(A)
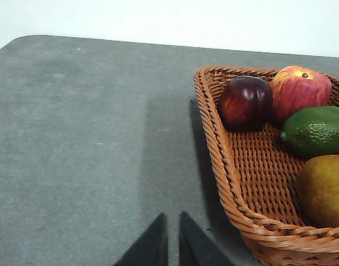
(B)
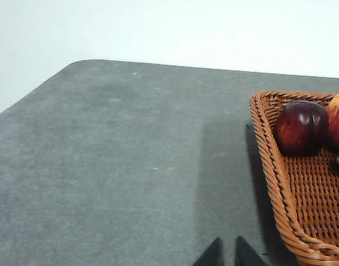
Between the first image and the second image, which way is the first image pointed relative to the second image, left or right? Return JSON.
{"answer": "right"}

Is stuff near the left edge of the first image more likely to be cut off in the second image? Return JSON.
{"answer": "no"}

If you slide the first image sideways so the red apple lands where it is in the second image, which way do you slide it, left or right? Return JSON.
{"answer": "right"}

